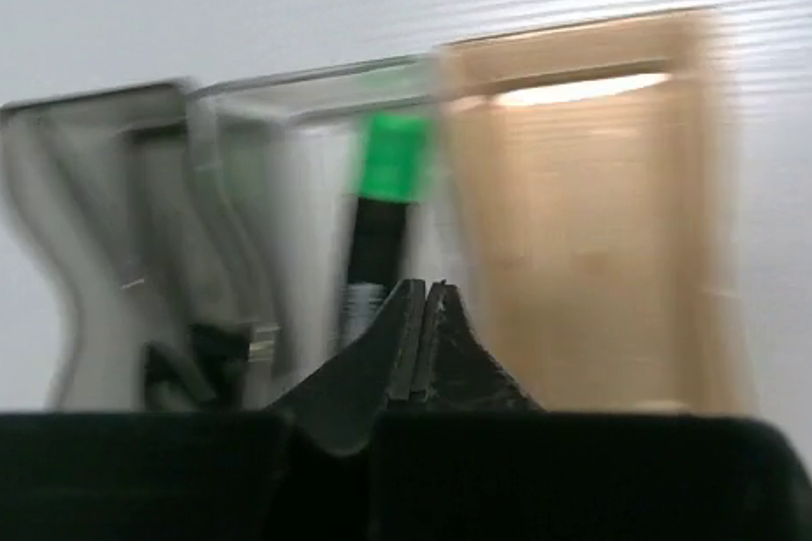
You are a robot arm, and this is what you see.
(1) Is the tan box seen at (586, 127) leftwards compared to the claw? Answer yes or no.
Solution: No.
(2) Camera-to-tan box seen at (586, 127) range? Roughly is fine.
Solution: The camera is 26 centimeters from the tan box seen at (586, 127).
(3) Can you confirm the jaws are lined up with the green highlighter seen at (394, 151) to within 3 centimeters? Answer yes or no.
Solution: No.
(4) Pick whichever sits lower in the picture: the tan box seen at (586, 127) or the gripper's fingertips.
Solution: The gripper's fingertips are lower in the picture.
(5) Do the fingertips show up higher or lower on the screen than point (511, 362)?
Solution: The fingertips are higher in the frame.
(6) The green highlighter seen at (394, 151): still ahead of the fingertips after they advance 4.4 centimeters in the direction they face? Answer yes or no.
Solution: Yes.
